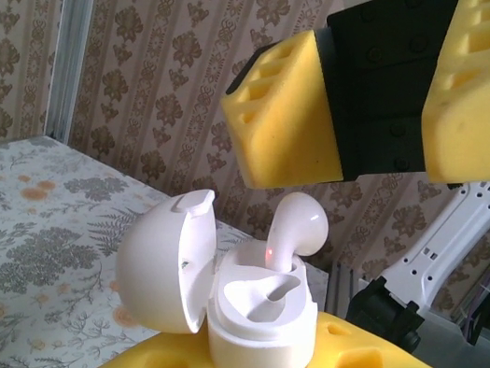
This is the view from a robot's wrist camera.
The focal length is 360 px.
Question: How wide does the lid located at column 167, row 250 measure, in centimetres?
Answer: 1.9 centimetres.

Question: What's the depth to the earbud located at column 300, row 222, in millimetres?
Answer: 84 millimetres.

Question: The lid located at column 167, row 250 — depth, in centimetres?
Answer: 6.0 centimetres.

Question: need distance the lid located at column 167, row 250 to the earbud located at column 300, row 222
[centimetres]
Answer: 3.5 centimetres.

